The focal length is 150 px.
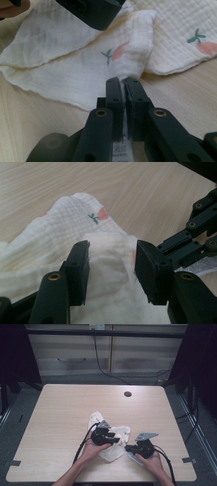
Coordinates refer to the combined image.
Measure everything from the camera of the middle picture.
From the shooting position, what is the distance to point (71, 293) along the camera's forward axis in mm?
73

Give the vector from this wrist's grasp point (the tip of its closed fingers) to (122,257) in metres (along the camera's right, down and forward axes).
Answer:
(0.011, 0.006, 0.021)

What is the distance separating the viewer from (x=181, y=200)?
0.835 feet

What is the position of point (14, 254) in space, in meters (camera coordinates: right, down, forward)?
(-0.062, 0.007, 0.092)

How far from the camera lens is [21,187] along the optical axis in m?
0.17

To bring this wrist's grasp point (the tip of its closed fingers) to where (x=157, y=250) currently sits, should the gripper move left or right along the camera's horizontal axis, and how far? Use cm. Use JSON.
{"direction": "right", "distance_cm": 2.6}

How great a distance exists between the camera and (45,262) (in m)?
0.10

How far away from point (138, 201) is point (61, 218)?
0.403 ft

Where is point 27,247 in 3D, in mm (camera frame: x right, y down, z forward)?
(-55, 3, 97)

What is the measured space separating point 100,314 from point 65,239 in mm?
67

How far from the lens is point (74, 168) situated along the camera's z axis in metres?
0.22

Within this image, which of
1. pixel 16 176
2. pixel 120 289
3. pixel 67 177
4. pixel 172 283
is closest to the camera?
pixel 172 283

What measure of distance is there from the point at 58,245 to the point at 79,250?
0.121ft

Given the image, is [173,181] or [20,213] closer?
[20,213]

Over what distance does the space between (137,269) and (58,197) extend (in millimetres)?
134

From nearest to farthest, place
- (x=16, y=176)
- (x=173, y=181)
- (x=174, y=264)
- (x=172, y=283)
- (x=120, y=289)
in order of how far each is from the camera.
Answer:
(x=172, y=283) → (x=120, y=289) → (x=174, y=264) → (x=16, y=176) → (x=173, y=181)

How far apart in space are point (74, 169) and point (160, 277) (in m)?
0.21

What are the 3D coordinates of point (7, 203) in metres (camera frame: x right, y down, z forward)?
(-0.107, -0.042, 0.148)

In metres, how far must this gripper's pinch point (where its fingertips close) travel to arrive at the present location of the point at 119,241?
0.03

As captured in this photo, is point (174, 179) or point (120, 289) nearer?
point (120, 289)

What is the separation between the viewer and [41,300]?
0.05 meters

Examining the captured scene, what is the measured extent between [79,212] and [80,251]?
3.40 inches

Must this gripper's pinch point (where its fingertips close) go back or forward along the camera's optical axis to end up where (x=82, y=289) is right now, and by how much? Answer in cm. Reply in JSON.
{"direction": "back", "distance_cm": 4.0}

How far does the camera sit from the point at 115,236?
14.5 cm

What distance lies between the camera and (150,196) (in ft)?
0.77

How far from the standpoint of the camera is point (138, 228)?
0.607ft
